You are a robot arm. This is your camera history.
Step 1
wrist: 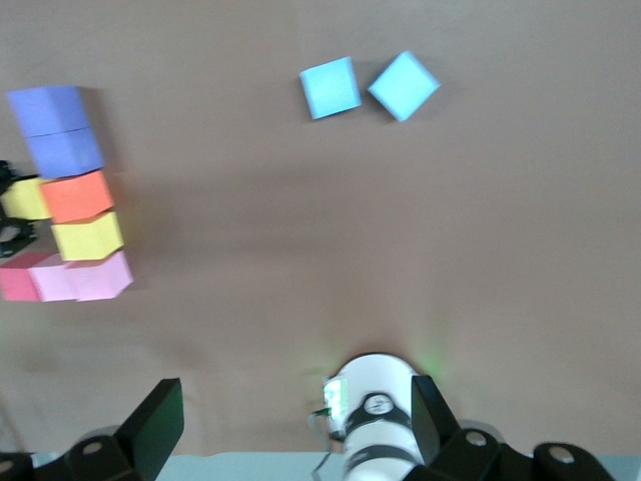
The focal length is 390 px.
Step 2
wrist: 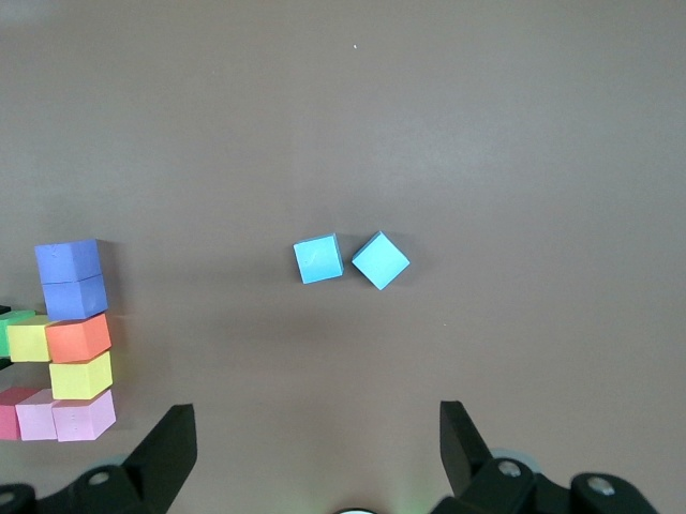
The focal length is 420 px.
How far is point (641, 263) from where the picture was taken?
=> 25.1 inches
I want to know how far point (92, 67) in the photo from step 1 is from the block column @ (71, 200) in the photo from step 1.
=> 7.7 inches
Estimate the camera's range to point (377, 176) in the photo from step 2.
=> 25.2 inches
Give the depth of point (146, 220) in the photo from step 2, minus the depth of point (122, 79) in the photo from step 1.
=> 4.6 inches
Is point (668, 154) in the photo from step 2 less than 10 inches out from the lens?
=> no
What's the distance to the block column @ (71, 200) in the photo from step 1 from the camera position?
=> 22.3 inches
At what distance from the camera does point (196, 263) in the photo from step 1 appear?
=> 26.2 inches
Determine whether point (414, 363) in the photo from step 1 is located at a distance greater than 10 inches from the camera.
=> yes
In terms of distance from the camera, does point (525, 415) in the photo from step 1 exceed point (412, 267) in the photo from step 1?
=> yes
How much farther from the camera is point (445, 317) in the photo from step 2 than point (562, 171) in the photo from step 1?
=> 4.3 inches
